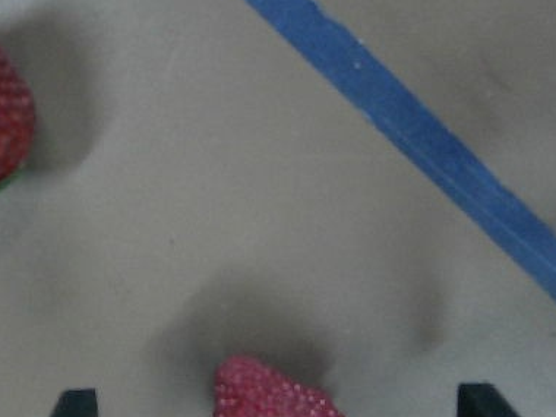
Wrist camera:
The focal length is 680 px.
the spot at (x=505, y=372) distance to camera - 163 mm
the spot at (x=490, y=373) camera range - 164 mm
the spot at (x=321, y=85) → the spot at (x=505, y=372) length - 80 mm
